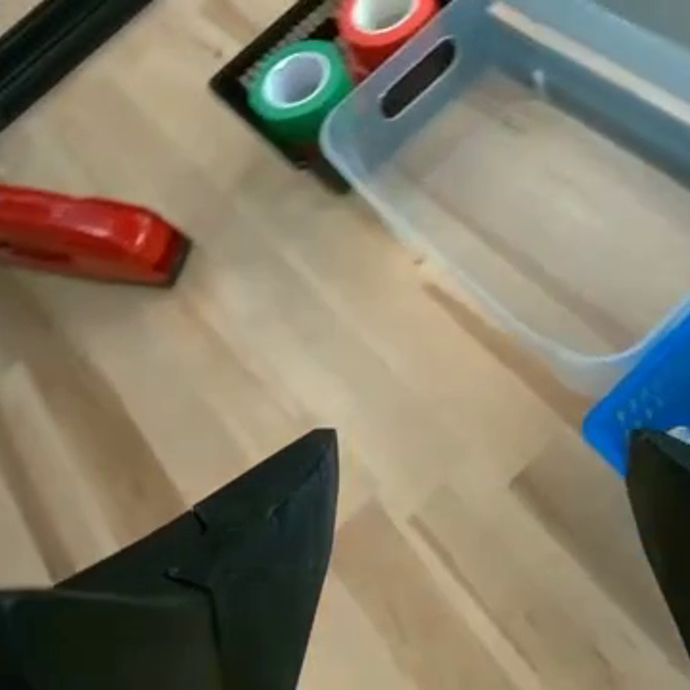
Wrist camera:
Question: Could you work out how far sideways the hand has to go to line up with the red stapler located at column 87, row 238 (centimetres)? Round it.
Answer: With respect to the gripper tips, the lateral displacement of the red stapler located at column 87, row 238 is 23 cm to the left.

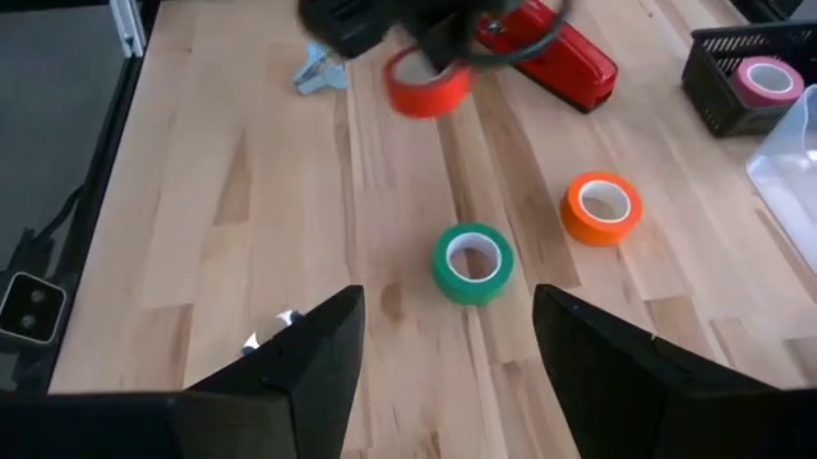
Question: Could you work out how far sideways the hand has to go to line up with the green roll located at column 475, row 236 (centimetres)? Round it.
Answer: With respect to the gripper tips, the lateral displacement of the green roll located at column 475, row 236 is 4 cm to the right.

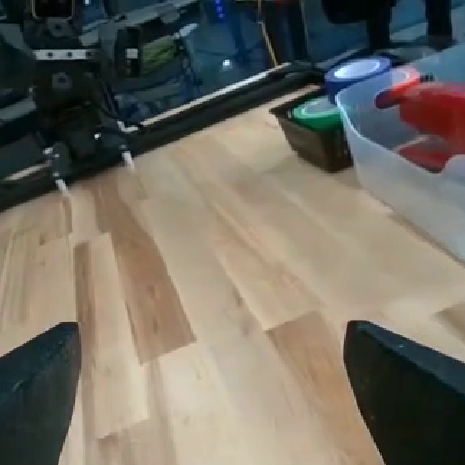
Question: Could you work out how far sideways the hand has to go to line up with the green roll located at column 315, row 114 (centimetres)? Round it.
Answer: With respect to the gripper tips, the lateral displacement of the green roll located at column 315, row 114 is 13 cm to the right.

